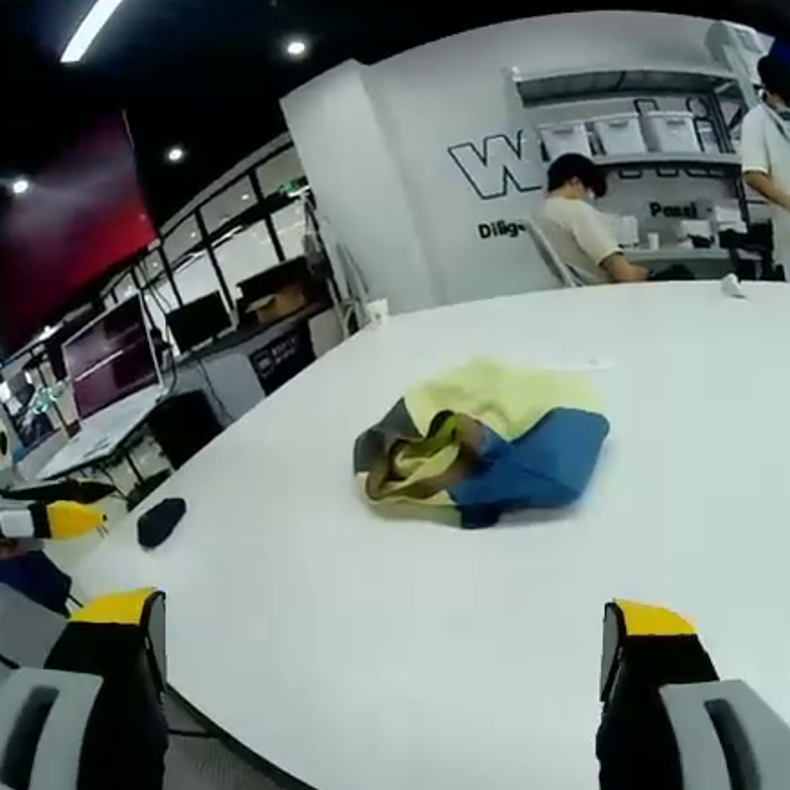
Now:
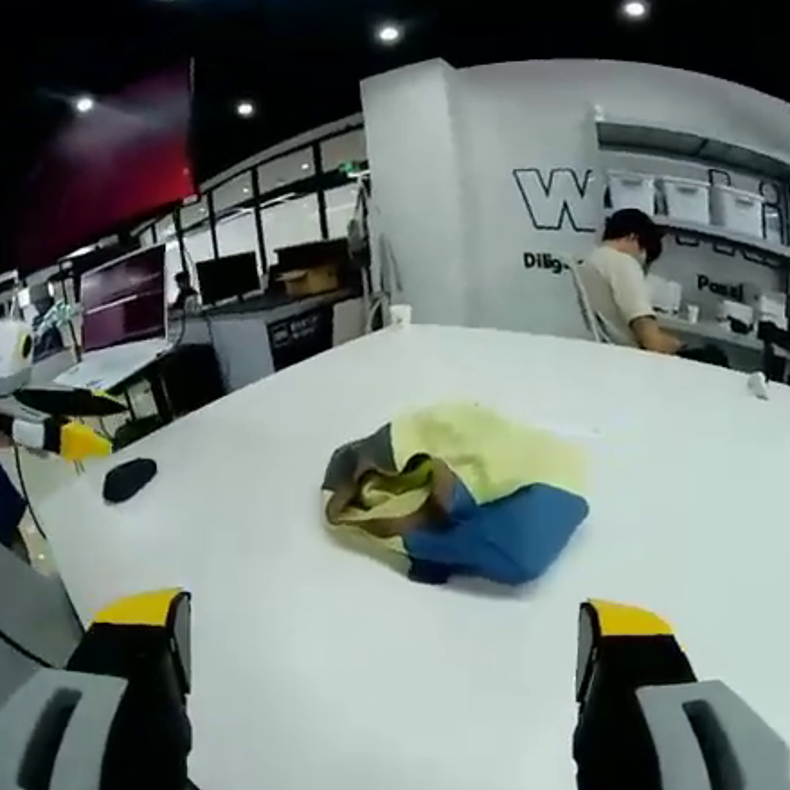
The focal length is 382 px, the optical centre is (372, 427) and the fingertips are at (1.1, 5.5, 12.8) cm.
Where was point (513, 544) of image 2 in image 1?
[549, 467]
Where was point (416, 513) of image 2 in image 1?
[453, 466]
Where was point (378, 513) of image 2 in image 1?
[417, 477]
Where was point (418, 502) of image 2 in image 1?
[451, 458]
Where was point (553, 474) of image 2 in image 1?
[568, 399]
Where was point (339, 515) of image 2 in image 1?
[379, 491]
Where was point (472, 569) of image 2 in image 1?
[517, 502]
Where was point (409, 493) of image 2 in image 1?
[440, 453]
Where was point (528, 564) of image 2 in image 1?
[567, 482]
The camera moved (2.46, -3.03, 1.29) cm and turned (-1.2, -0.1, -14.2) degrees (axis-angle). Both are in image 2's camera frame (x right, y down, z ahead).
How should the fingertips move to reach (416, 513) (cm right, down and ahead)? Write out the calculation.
Match in image 1: (453, 466)
Lens distortion: small
Without the rotation = (453, 466) rotated by (1.2, 0.1, 14.2) degrees = (442, 477)
Parallax in y = 477 - 513 = -36 px
Pixels from centre = 477 - 427 = 50 px
Depth = (focal length · move down - pixels from centre · move ahead) / parallax = (382 · (-3.03) - 50 · 1.29) / (-36) = (-1157.46 - 64.5) / (-36) = -1221.96 / (-36) = 33.9 cm
Right of the camera ≈ 4.0 cm
Down from the camera ≈ 7.9 cm
From the fingertips = (right, down, depth) - fingertips = (4.0, 7.9, 33.9) - (1.1, 5.5, 12.8) = (2.9, 2.4, 21.1) cm
Between the fingers? no
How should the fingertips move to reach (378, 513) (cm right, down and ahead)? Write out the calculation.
Match in image 1: (417, 477)
Lens distortion: small
Without the rotation = (417, 477) rotated by (1.2, 0.1, 14.2) degrees = (405, 479)
Parallax in y = 479 - 513 = -34 px
Pixels from centre = 479 - 427 = 52 px
Depth = (focal length · move down - pixels from centre · move ahead) / parallax = (382 · (-3.03) - 52 · 1.29) / (-34) = (-1157.46 - 67.08) / (-34) = -1224.54 / (-34) = 36.0 cm
Right of the camera ≈ 0.6 cm
Down from the camera ≈ 8.3 cm
From the fingertips = (right, down, depth) - fingertips = (0.6, 8.3, 36.0) - (1.1, 5.5, 12.8) = (-0.5, 2.8, 23.2) cm
Between the fingers? no
